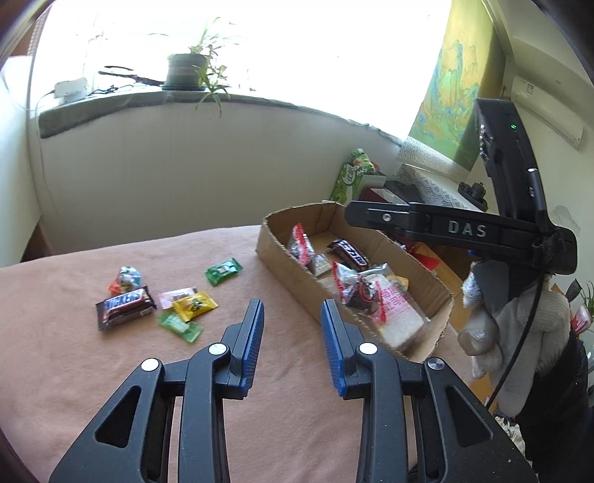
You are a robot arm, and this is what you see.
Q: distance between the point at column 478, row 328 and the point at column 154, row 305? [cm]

Approximately 29 centimetres.

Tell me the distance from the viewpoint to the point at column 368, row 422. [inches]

Approximately 2 inches.

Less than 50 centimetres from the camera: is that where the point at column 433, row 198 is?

No.

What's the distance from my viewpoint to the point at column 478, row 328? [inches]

Approximately 4 inches.

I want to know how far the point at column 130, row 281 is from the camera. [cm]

Approximately 21 centimetres.

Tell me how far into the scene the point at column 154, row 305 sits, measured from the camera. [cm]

Approximately 21 centimetres.

